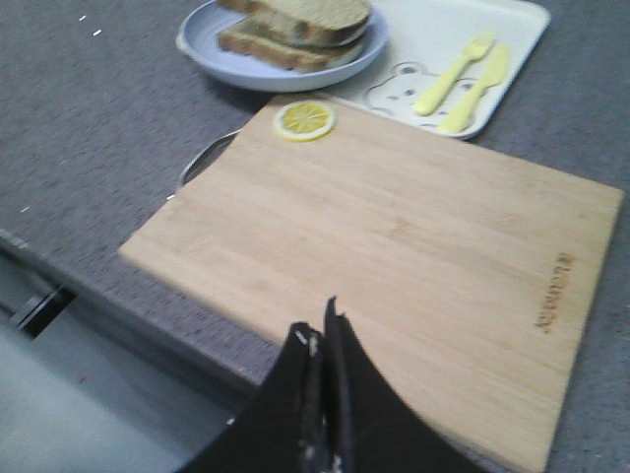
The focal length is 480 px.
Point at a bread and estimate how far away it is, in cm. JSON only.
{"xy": [246, 38], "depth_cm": 52.4}
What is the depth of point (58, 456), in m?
1.11
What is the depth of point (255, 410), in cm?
7.7
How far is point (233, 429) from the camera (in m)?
0.07
